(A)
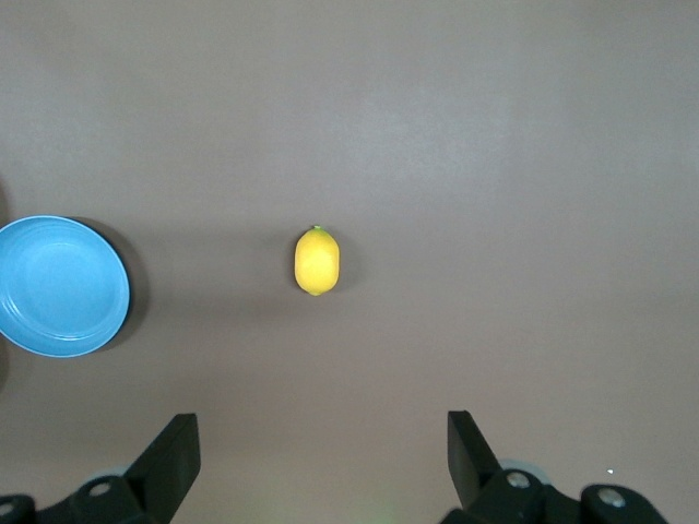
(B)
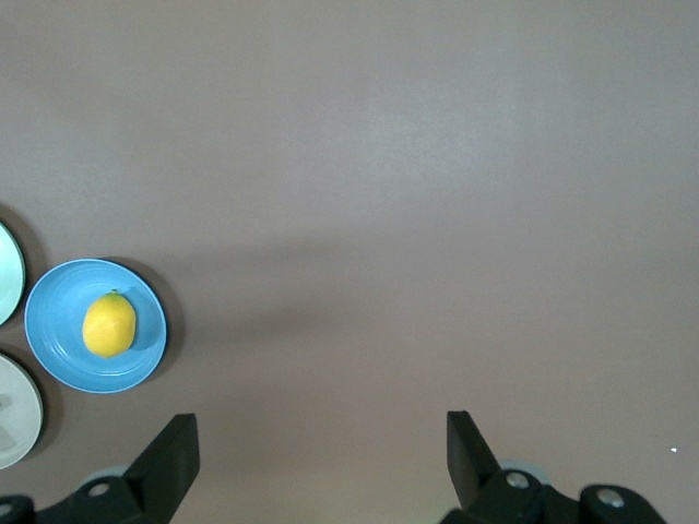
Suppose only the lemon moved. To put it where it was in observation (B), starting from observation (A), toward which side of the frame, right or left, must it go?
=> left
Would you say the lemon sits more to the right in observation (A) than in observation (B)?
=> yes
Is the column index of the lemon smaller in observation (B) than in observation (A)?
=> yes
